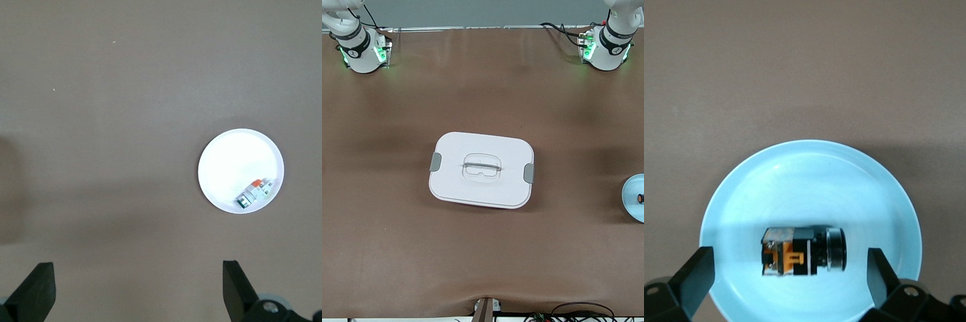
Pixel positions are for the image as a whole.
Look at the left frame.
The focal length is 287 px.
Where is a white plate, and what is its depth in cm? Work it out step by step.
Pixel: (229, 158)
Edge pixels: (197, 171), (284, 171)
Size in the image = 284 − 197 = 87 px
Real size ≈ 18.8 cm
Distance from the camera = focal length × real size ÷ size in the image = 287 × 18.8 ÷ 87 = 62.0 cm
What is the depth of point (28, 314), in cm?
12.0
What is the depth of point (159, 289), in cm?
66.2
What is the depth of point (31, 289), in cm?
12.2
